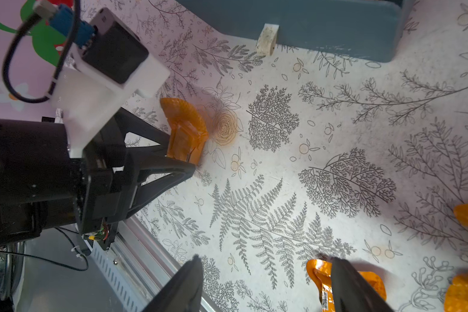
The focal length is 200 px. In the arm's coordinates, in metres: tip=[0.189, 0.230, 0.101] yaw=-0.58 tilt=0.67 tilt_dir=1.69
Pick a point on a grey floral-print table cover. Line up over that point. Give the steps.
Grey floral-print table cover: pixel (349, 148)
Going straight down, the gripper lands at: (314, 223)
Offset right in the picture ≈ 0.030 m
Offset up in the picture ≈ 0.062 m
Picture right, in the arm's axes = (cos(yaw), sin(yaw)) = (cos(-0.58), sin(-0.58)) = (0.836, -0.548)
Picture up, in the arm's axes = (-sin(yaw), cos(yaw)) = (0.548, 0.836)
Move = offset right · picture right + offset up · picture up = 0.030 · (0.836, -0.548) + 0.062 · (0.548, 0.836) = (0.059, 0.035) m
New position = tip + move = (0.189, 0.230) + (0.059, 0.035) = (0.248, 0.265) m
Length of the move = √(0.059² + 0.035²) = 0.069 m
Lined up before the move (within 0.02 m)? 0.069 ≥ 0.02, so no
